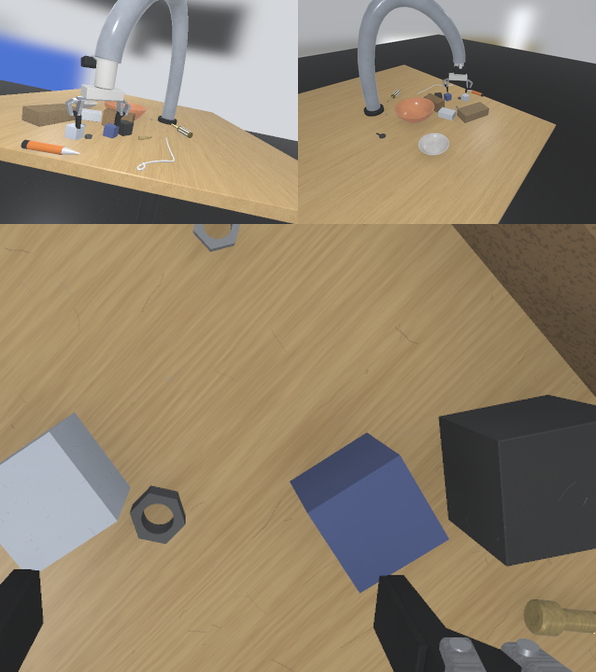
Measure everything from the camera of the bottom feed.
The sideways correction needed to align the end effector with the nut seen at [158, 529] is 1.8 centimetres left.
Measured at the fingertips, my distance to the bolt is 12.7 centimetres.
Measured sideways from the fingers, the position of the block seen at [369, 511] is 4.6 centimetres right.
The block seen at [369, 511] is at a depth of 15.6 centimetres.
The remaining forward travel before the fingers are even with the nut seen at [158, 529] is 3.1 centimetres.
